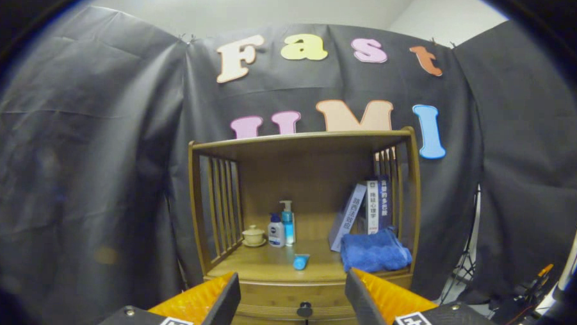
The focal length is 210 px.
Give me the depth of the countertop located at x=262, y=266.
The countertop located at x=262, y=266 has a depth from the camera of 503 mm.
Give me the depth of the small lidded cup located at x=253, y=235.
The small lidded cup located at x=253, y=235 has a depth from the camera of 687 mm.
Give me the depth of the dark round knob located at x=305, y=309.
The dark round knob located at x=305, y=309 has a depth from the camera of 359 mm.
Give me the depth of point x=202, y=192.
Point x=202, y=192 has a depth from the camera of 842 mm.
Give me the depth of point x=261, y=110.
Point x=261, y=110 has a depth from the camera of 920 mm.
Give me the depth of the pump bottle located at x=288, y=222.
The pump bottle located at x=288, y=222 has a depth from the camera of 709 mm.
Is the folded blue towel located at x=374, y=250 at less than 970 mm from the camera? Yes or no?
yes
Estimate depth: the small blue tube located at x=300, y=261.
From the lens, the small blue tube located at x=300, y=261 is about 477 mm away.
